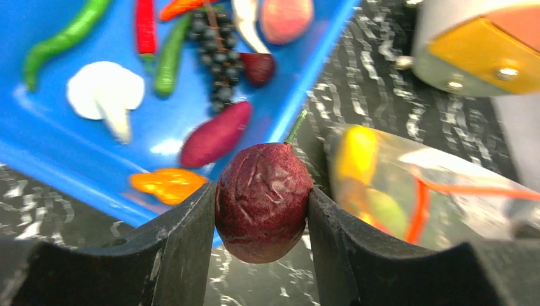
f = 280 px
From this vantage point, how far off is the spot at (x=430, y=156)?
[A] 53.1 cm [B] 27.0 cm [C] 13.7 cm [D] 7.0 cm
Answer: B
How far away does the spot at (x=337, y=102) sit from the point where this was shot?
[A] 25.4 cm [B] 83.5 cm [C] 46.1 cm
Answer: C
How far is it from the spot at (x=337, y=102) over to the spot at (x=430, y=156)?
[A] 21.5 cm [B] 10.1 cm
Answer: A
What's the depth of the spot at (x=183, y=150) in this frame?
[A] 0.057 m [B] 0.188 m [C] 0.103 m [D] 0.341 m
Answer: D
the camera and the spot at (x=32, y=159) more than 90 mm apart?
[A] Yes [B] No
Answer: A
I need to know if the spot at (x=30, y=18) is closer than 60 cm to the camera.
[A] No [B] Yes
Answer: B
